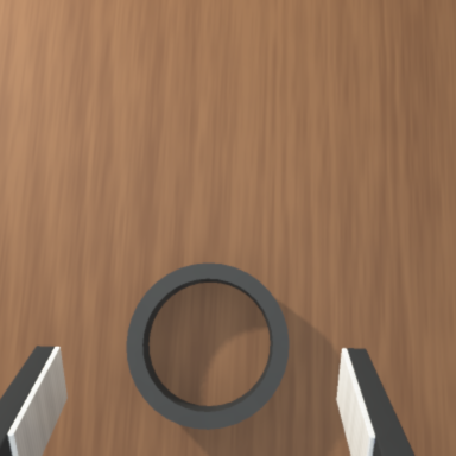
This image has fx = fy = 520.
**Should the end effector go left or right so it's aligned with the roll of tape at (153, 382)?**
Left

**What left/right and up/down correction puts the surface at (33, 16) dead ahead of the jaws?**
Left: 0.13 m / up: 0.10 m

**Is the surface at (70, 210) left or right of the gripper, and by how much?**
Left: 0.10 m

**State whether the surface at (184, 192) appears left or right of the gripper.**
Left

